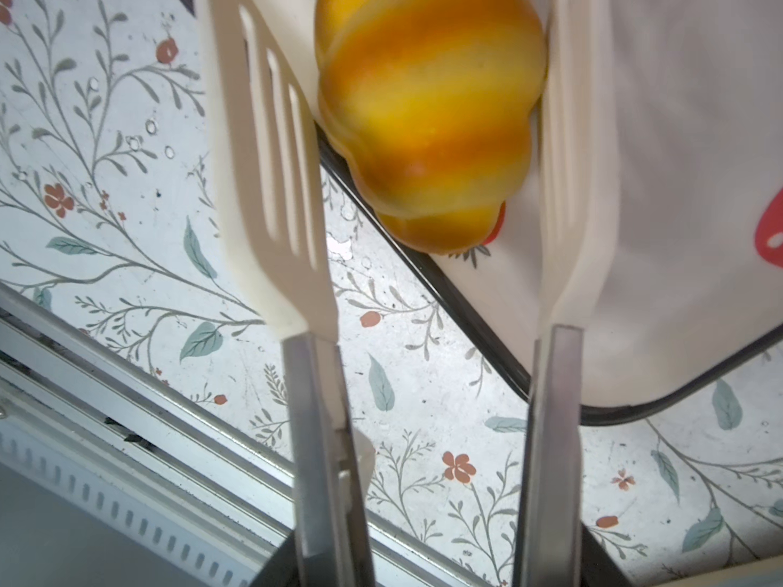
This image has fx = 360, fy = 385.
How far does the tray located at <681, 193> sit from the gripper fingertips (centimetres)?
approx. 13.2 cm
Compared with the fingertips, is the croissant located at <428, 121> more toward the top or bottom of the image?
top
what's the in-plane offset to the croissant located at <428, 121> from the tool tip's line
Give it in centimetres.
left 0.4 cm, up 8.8 cm
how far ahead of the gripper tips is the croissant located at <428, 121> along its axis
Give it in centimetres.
approx. 3.7 cm
